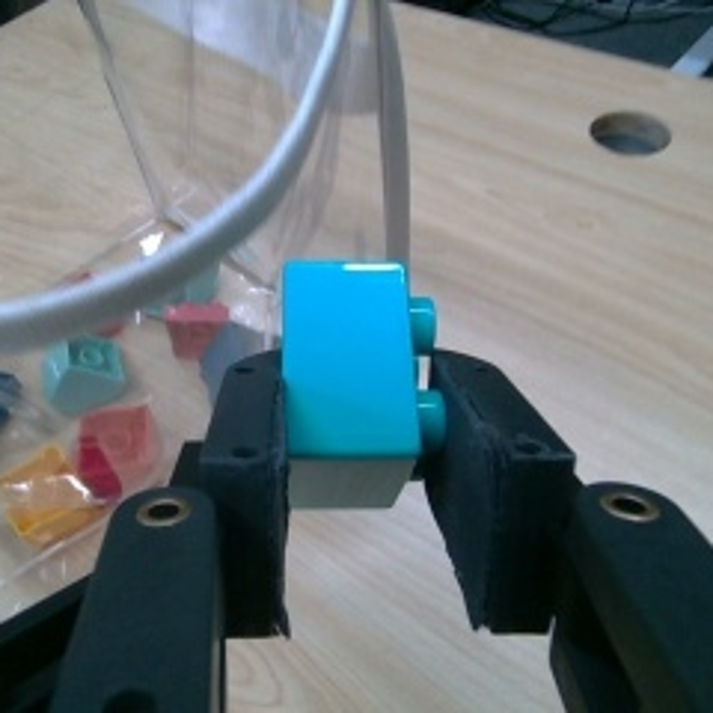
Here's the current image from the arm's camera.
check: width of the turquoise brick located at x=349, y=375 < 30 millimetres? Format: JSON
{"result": true}
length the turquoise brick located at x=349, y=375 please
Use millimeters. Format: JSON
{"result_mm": 41}
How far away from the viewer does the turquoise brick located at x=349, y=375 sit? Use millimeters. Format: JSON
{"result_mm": 97}
